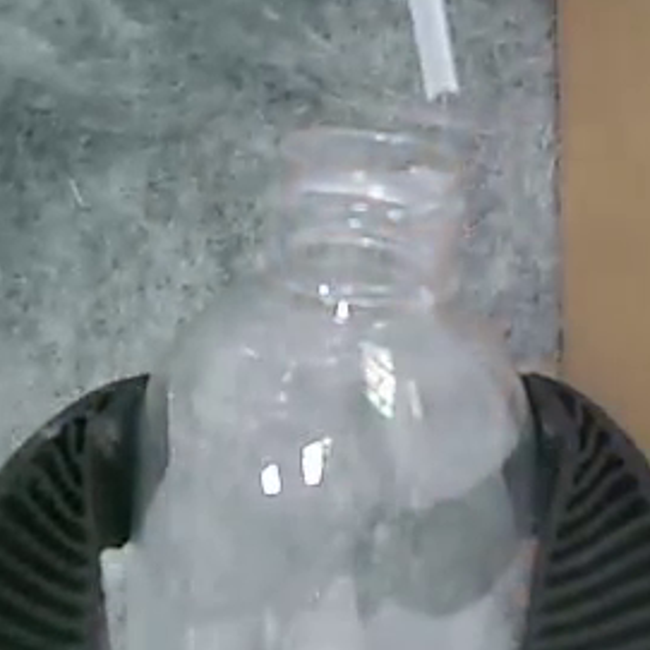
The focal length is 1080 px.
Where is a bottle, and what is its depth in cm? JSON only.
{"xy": [327, 562], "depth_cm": 11.5}
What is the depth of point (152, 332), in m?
0.18
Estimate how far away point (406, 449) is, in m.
0.12
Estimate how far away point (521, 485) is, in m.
0.12
